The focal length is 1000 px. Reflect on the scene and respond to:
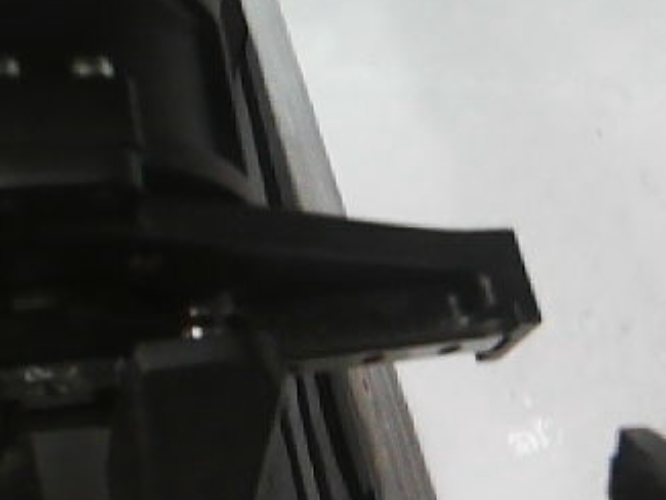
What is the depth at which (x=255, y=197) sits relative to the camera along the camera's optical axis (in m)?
0.145

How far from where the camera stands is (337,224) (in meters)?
0.149

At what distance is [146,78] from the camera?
139 millimetres

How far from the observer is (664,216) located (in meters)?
0.364

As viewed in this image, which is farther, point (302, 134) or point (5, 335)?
point (302, 134)

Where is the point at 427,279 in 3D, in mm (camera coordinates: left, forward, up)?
(-15, 157, -5)

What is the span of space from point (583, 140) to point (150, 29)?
29.0cm

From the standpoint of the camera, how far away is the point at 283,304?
5.72 inches

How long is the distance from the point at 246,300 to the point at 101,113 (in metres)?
0.033

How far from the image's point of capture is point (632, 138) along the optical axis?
1.278 feet

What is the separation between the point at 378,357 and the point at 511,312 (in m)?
0.027

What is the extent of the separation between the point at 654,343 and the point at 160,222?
0.815 feet

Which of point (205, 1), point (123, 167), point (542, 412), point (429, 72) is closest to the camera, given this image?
point (123, 167)

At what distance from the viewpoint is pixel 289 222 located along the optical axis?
14.4 cm

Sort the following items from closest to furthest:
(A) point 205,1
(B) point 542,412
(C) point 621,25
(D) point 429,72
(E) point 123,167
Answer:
(E) point 123,167 < (A) point 205,1 < (B) point 542,412 < (C) point 621,25 < (D) point 429,72

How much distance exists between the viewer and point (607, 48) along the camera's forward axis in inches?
16.52

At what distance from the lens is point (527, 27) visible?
45.4 cm

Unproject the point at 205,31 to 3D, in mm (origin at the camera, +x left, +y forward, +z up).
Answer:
(19, 152, 33)

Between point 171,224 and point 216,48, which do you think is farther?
point 216,48

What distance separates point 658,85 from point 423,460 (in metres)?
0.174

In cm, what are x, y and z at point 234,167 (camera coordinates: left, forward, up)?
(1.4, 14.3, 1.2)

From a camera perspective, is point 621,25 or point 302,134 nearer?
point 621,25
